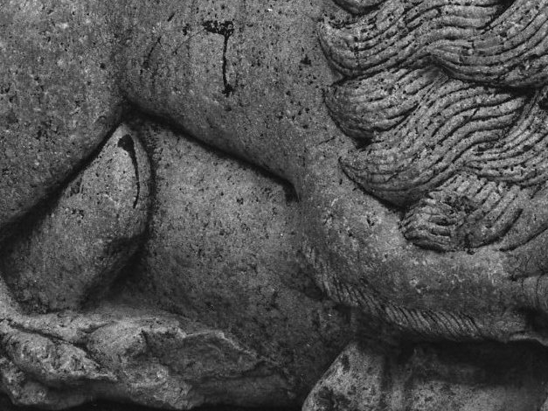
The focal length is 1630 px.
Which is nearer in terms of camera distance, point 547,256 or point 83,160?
point 547,256

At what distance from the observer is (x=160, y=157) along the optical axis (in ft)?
8.29

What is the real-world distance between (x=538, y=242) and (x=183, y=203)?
24.4 inches

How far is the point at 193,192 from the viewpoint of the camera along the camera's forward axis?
248cm

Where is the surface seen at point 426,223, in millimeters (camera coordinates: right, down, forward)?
(203, 24, 2167)

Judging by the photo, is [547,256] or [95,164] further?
[95,164]

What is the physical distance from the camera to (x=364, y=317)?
2.29 m

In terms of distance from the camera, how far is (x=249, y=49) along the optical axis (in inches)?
92.6

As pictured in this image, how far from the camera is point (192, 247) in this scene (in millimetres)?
2478

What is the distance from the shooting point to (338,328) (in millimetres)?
2396

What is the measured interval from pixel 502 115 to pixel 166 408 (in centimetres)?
73

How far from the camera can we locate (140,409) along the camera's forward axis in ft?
8.42

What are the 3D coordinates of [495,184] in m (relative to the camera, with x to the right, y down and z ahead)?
(0.29, -0.03, 2.16)

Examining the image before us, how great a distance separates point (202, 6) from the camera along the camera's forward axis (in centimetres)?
241

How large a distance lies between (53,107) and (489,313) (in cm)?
78

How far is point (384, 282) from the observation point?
2.21 m

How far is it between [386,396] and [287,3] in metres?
0.57

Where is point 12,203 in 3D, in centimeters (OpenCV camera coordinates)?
(-40, 0, 258)

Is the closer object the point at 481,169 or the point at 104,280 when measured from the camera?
the point at 481,169

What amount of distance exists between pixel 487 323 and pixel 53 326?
736 mm

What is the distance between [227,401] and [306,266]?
31cm
